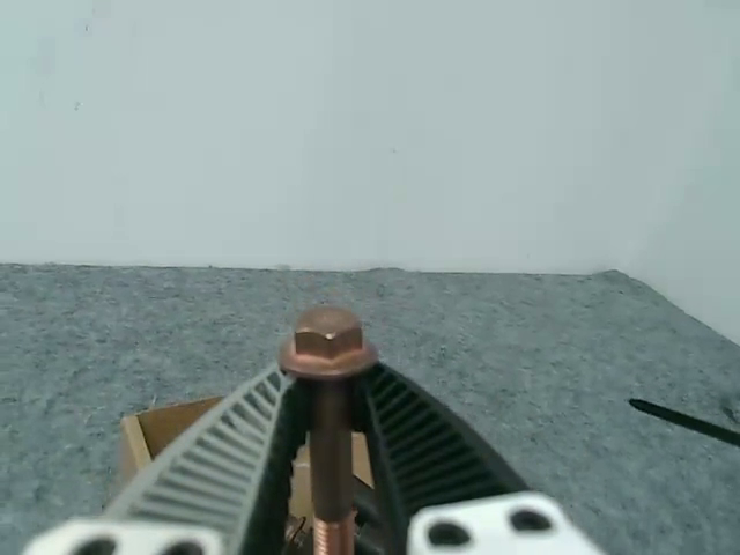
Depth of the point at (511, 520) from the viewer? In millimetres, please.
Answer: 71 millimetres.
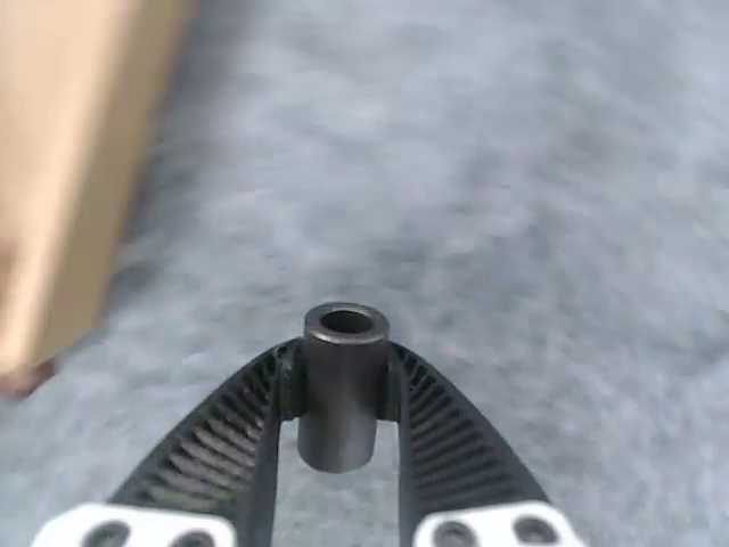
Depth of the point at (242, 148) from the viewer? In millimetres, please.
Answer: 142 millimetres.
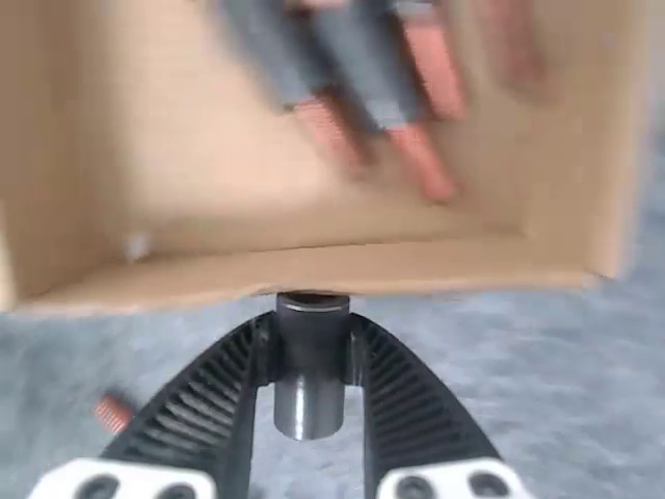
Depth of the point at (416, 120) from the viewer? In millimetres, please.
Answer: 144 millimetres.
